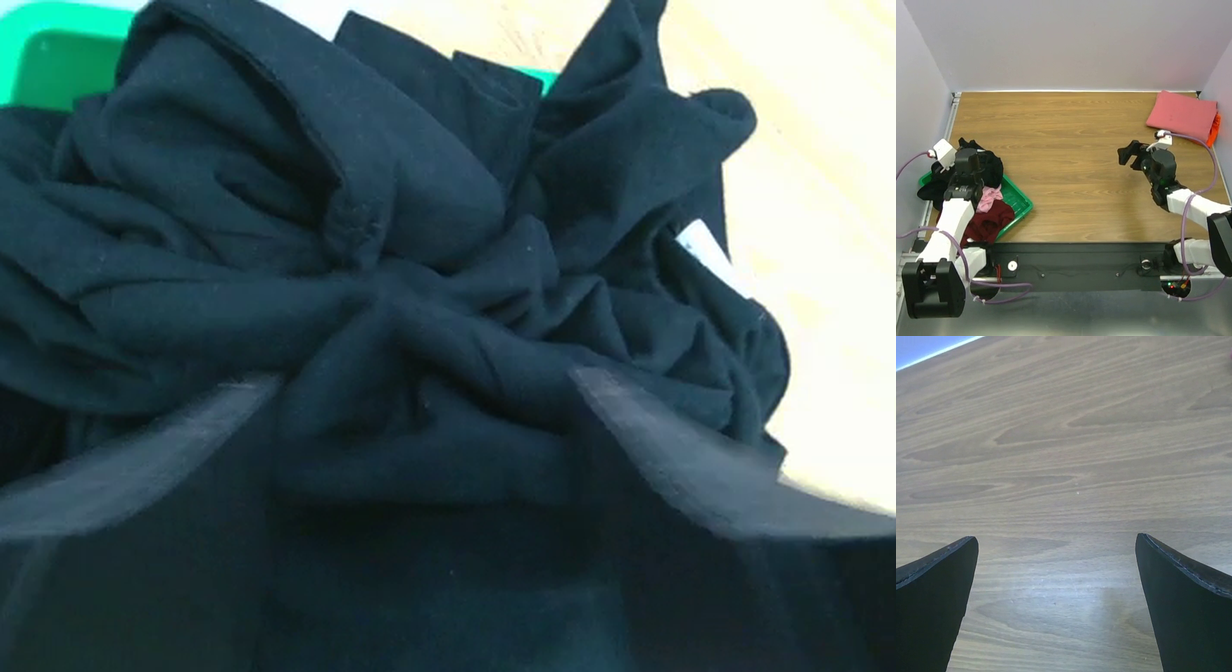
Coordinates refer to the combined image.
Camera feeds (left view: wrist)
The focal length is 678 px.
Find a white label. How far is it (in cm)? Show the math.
Position in the image: (698, 247)
Endpoints: (685, 227), (745, 287)
Size in the image = sqrt((745 - 685)**2 + (287 - 227)**2) = 85 px
Physical size ~ 2.8 cm
Distance = focal length * physical size / size in the image = 678 * 2.8 / 85 = 22.3 cm
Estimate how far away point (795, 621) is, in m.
0.061
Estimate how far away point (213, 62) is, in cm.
14.5
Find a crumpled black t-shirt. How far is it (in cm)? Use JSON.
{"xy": [420, 216], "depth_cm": 16.1}
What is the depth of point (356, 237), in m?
0.148
